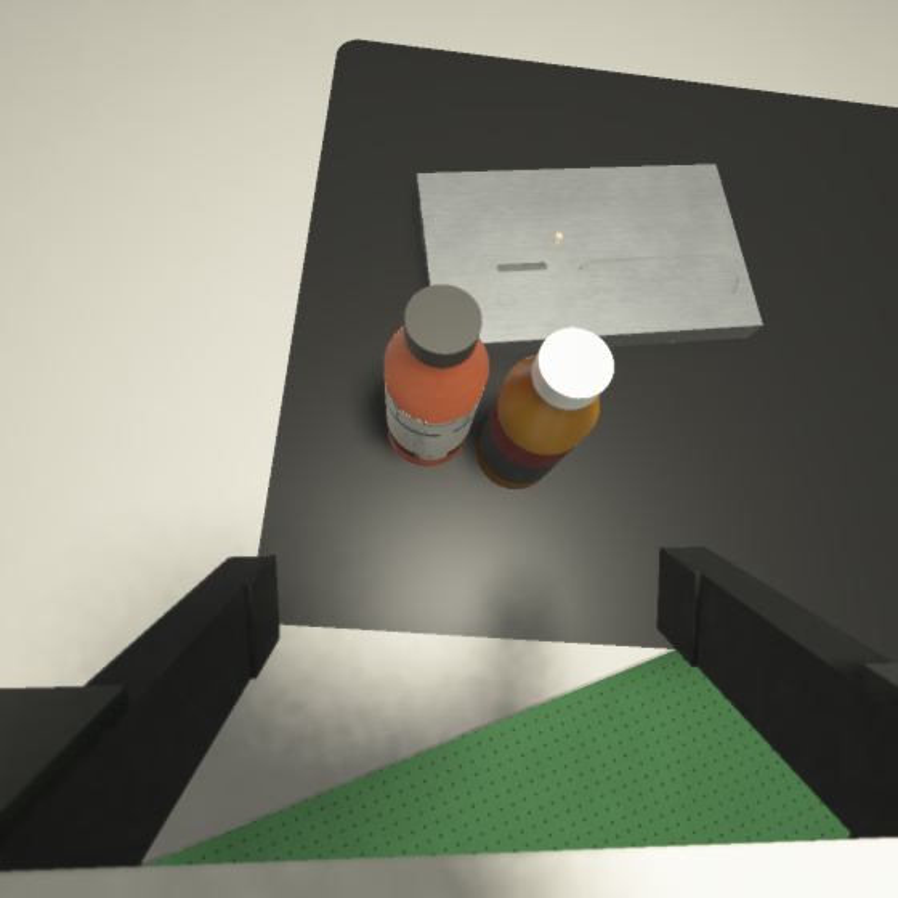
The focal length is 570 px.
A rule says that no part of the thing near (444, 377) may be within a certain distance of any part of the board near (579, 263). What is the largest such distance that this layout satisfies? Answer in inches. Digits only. 0.9
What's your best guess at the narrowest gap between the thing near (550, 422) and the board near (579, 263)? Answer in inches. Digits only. 1.7
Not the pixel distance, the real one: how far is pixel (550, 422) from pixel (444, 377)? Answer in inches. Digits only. 1.9
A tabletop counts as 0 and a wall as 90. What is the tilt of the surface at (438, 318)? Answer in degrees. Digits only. 0
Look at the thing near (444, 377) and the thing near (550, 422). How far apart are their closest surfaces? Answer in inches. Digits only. 0.3
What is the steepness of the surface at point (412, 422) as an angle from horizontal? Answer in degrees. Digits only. 90
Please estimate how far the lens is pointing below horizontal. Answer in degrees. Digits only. 73
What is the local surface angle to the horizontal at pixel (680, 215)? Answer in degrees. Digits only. 0
